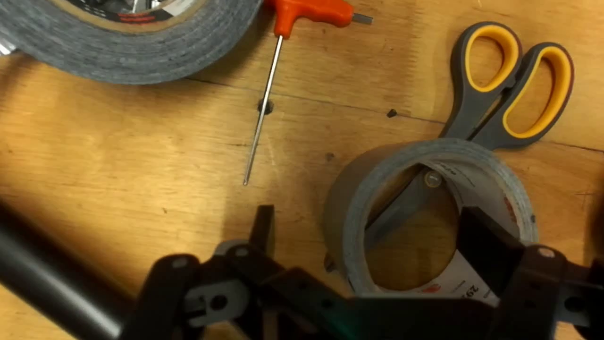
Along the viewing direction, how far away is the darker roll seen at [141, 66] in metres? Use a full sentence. The camera's distance to the darker roll seen at [141, 66] comes out to 0.156 m.
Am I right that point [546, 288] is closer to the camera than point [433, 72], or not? Yes
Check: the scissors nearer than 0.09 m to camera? No
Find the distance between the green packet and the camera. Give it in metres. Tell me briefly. There isn't a green packet in this view.
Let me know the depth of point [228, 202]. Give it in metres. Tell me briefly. Along the camera's viewing axis, point [228, 202] is 0.202 m out.
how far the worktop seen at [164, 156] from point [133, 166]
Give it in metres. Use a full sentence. A straight line from the worktop seen at [164, 156] to point [133, 166] would be 0.018 m long.
